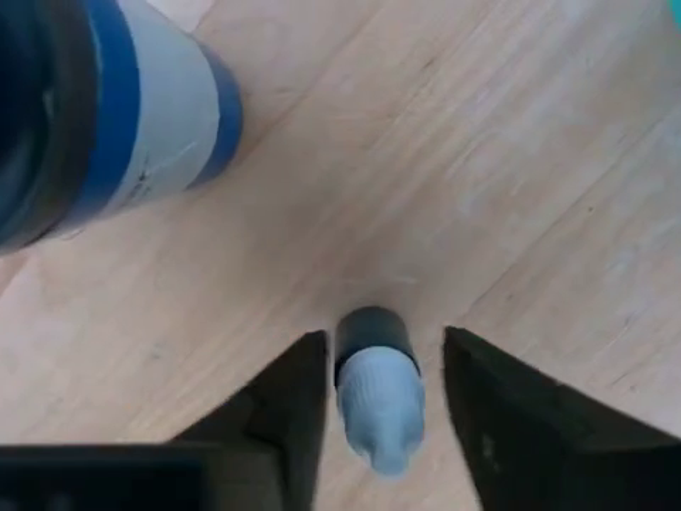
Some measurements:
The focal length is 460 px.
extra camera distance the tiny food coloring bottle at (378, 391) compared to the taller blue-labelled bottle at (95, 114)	0.034 m.
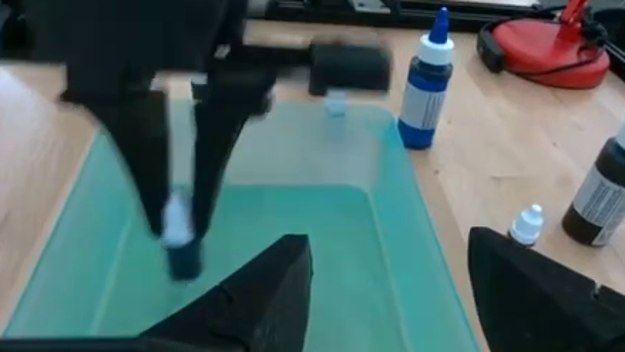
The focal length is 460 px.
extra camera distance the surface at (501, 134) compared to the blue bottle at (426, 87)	0.061 m.
